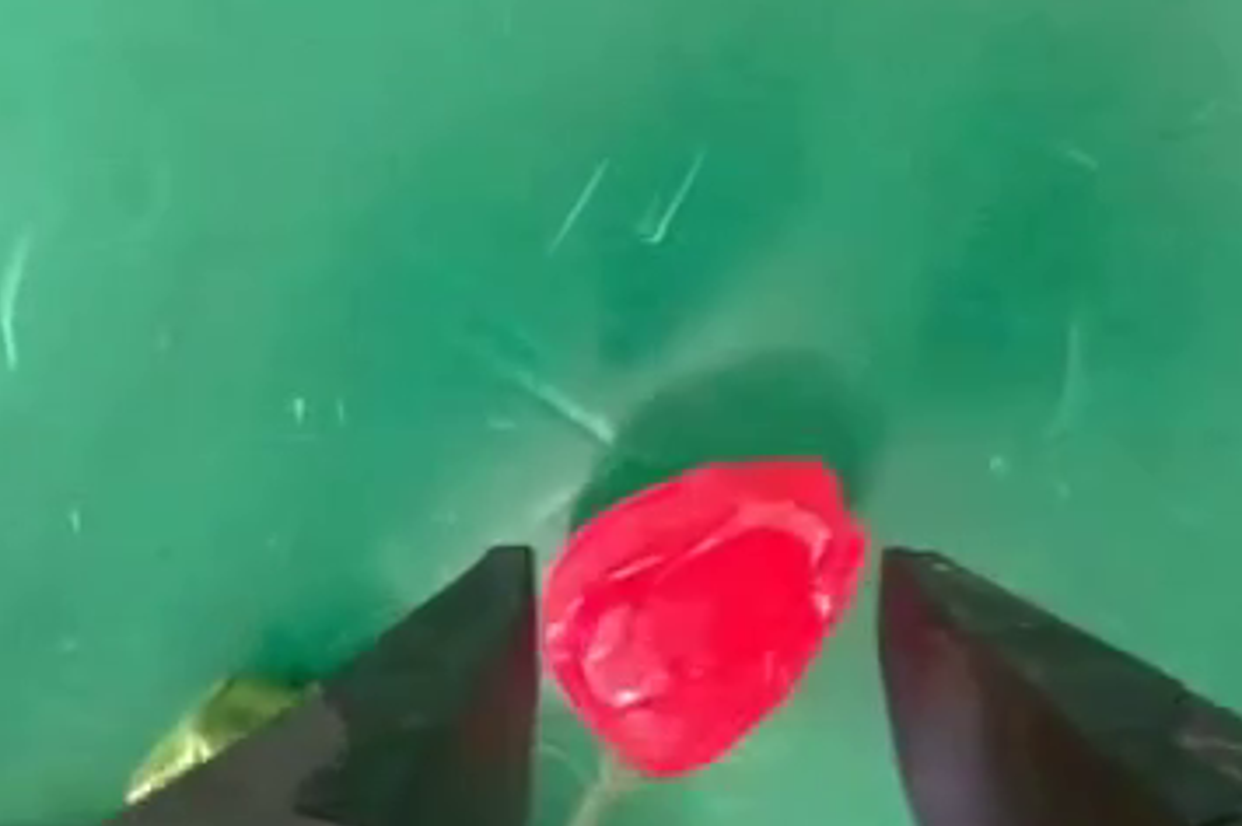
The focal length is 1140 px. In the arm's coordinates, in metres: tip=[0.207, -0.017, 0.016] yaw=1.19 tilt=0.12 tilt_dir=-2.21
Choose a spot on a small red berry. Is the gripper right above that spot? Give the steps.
Small red berry: pixel (697, 614)
Going straight down, the gripper lands at: (713, 592)
Error right in the picture ≈ -0.001 m
Error up in the picture ≈ -0.002 m
Picture right, in the arm's axes = (cos(yaw), sin(yaw)) = (cos(1.19), sin(1.19)) = (0.372, 0.928)
Picture up, in the arm's axes = (-sin(yaw), cos(yaw)) = (-0.928, 0.372)
Move = error right × picture right + error up × picture up = -0.001 × (0.372, 0.928) + (-0.002) × (-0.928, 0.372) = (0.001, -0.002) m
New position = tip + move = (0.207, -0.017) + (0.001, -0.002) = (0.208, -0.019) m
Distance to move = √(0.001² + (-0.002)²) = 0.002 m
Lined up (within 0.02 m)? 0.002 < 0.02, so yes
